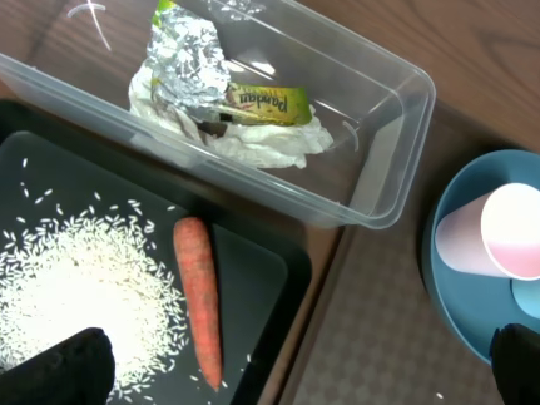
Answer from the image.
Depth of the small orange carrot at (x=192, y=241) from the viewer?
a: 438 mm
b: 309 mm
c: 218 mm
d: 619 mm
b
How far ahead along the tool axis is the big round blue plate at (x=474, y=297) from the TCP?
a: 165 mm
b: 497 mm
c: 345 mm
d: 239 mm
d
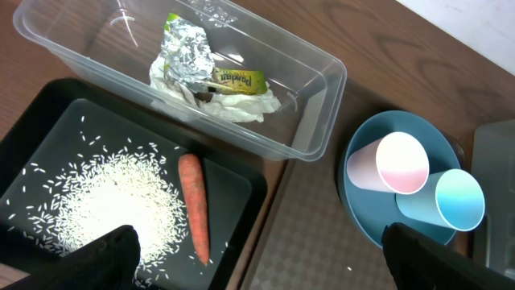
Depth of the big round blue plate at (x=371, y=205) from the viewer?
a: 264 mm
b: 180 mm
c: 388 mm
c
How far ahead along the tool axis is the small orange carrot at (x=190, y=169) from the TCP?
a: 312 mm
b: 194 mm
c: 500 mm
b
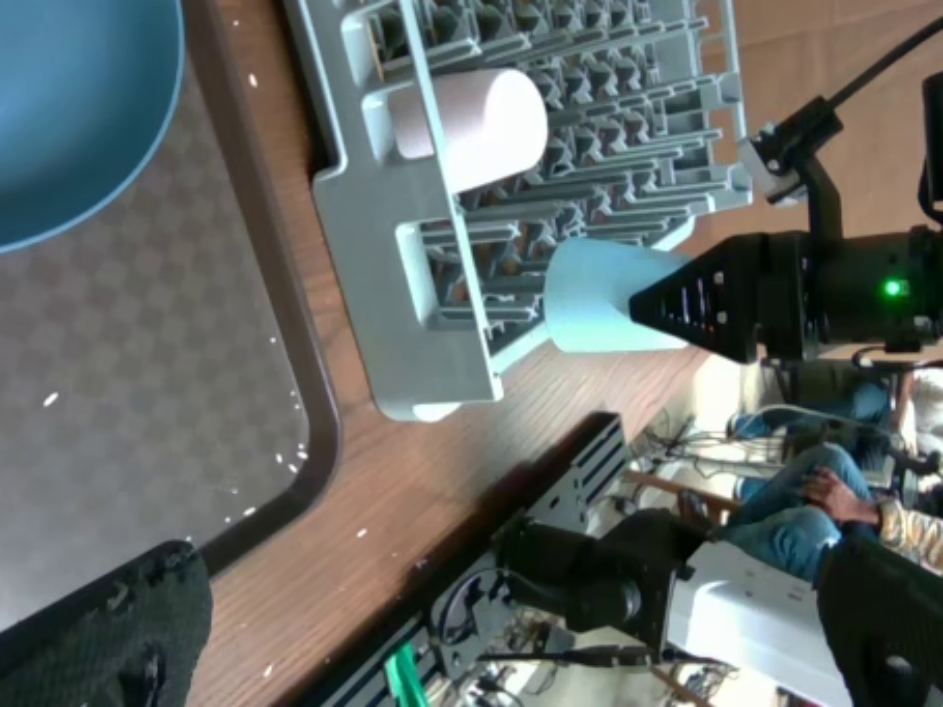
Depth of the big round blue plate at (x=13, y=57) from the viewer?
a: 277 mm
b: 1130 mm
c: 559 mm
d: 2284 mm
a
